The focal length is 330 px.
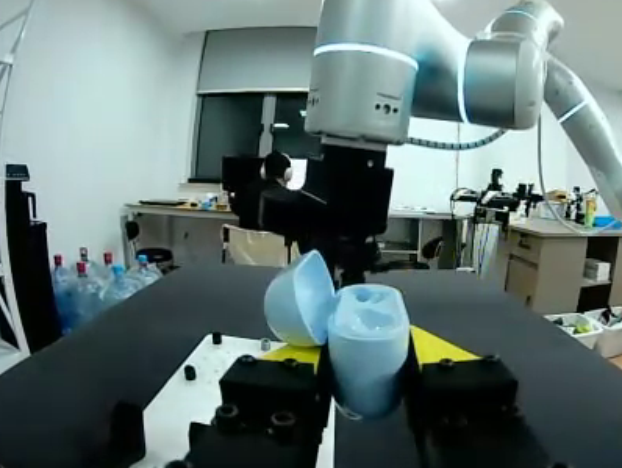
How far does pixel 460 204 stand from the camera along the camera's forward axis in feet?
7.642

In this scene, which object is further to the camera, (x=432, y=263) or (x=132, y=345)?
(x=432, y=263)

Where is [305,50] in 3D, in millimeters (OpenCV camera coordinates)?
(-104, -1687, 2735)

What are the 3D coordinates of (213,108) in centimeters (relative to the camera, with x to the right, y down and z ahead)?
(-101.4, -121.2, 302.9)

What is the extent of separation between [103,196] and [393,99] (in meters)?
2.591

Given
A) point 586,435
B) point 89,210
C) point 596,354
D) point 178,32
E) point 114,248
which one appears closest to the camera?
point 586,435

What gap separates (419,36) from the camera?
0.240 m

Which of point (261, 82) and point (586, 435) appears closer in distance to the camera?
point (586, 435)

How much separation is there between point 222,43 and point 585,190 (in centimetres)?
389.5

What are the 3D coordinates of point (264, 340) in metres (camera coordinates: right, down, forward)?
(-0.055, 0.121, 0.362)

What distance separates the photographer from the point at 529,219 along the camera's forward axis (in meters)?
1.809

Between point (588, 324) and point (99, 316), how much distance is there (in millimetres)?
1922

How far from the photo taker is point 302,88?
9.138 feet

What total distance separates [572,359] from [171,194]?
10.582 ft

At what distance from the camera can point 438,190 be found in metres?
2.617

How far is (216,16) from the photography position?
2.497 metres

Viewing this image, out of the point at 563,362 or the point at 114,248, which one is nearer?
the point at 563,362

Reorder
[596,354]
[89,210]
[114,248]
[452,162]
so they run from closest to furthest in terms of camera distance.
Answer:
[596,354] < [89,210] < [114,248] < [452,162]

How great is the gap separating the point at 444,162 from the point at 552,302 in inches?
61.13

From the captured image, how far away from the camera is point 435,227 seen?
8.202 ft

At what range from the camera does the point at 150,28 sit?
2367 millimetres

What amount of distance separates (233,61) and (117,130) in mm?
1312

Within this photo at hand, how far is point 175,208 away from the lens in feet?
7.849
